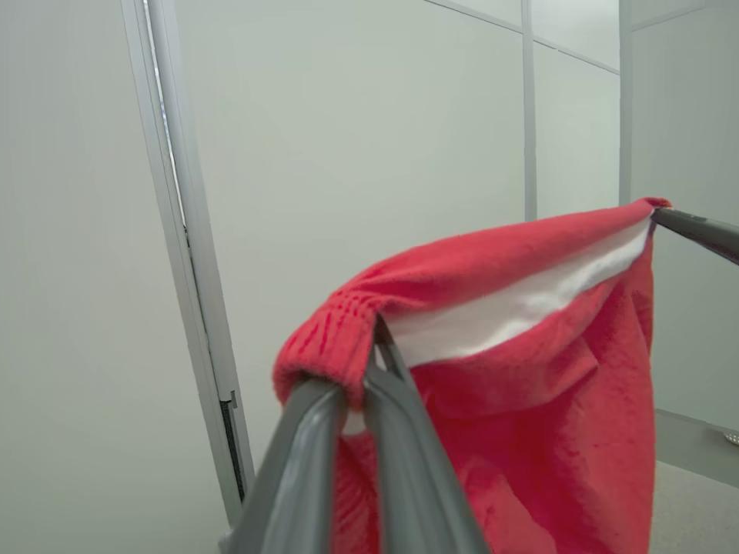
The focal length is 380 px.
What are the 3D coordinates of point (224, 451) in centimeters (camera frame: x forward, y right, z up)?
(65.3, -25.9, -31.2)

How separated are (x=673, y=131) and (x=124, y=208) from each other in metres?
1.26

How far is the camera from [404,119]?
34.73 inches

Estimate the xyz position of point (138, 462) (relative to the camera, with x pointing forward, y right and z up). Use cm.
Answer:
(55.4, -35.6, -28.7)

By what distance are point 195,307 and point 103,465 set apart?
0.869 ft

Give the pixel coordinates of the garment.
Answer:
[523, 362]

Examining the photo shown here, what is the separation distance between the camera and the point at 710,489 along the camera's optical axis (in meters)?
0.52

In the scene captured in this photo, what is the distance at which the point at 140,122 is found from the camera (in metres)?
0.54

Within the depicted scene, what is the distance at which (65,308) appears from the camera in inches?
19.29

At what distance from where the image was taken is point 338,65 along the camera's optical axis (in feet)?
2.48

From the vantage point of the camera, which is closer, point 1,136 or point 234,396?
point 1,136

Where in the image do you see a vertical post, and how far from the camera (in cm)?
(175, 231), 58.0 cm

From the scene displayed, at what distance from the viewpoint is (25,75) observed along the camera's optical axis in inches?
17.79

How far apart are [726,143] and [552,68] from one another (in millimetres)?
489

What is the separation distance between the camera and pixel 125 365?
0.54 m

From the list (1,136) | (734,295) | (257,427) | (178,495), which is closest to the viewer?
(1,136)

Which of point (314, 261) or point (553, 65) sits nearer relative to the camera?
point (314, 261)

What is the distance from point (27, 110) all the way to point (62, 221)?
0.14 meters

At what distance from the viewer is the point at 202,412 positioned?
62.0cm
